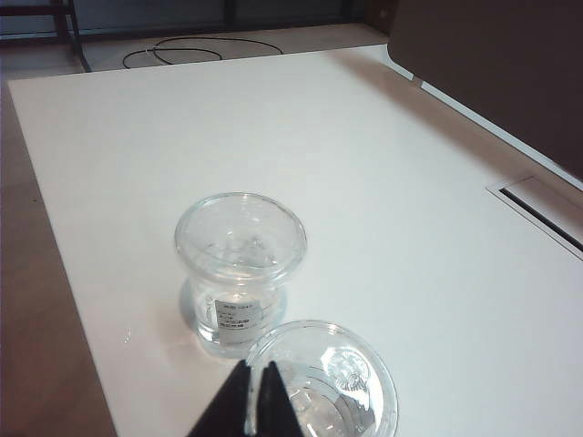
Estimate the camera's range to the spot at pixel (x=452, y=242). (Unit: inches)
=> About 20.3 inches from the camera.
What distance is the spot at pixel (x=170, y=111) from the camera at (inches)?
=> Its depth is about 25.7 inches.
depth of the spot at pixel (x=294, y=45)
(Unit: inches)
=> Maybe 119.5 inches.
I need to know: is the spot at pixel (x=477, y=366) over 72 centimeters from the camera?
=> no
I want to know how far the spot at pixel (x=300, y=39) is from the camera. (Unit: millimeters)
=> The camera is 3150 millimeters from the spot at pixel (x=300, y=39).
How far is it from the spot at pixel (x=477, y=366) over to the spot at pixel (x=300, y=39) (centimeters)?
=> Around 313.7 centimeters, point to point.
